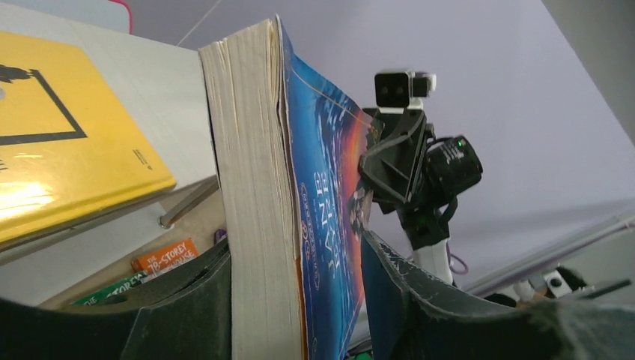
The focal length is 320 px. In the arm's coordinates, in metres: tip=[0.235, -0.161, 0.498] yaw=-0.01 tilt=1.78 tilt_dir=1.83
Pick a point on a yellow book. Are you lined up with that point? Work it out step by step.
Yellow book: pixel (82, 165)
Where the gripper would land if it went straight down: (140, 347)
Gap right in the picture ~ -0.099 m
Gap up in the picture ~ 0.081 m
Picture right, in the arm's axes = (cos(yaw), sin(yaw)) = (cos(-0.01), sin(-0.01)) = (1.000, -0.010)
Picture up, in the arm's axes = (-sin(yaw), cos(yaw)) = (0.010, 1.000)
Move = gap right * picture right + gap up * picture up = -0.099 * (1.000, -0.010) + 0.081 * (0.010, 1.000) = (-0.098, 0.082) m
Target = tip + move = (0.235, -0.161) + (-0.098, 0.082) = (0.137, -0.079) m
Length of the move = sqrt((-0.098)**2 + 0.082**2) = 0.128 m
Lined up (within 0.02 m)? 0.128 >= 0.02, so no
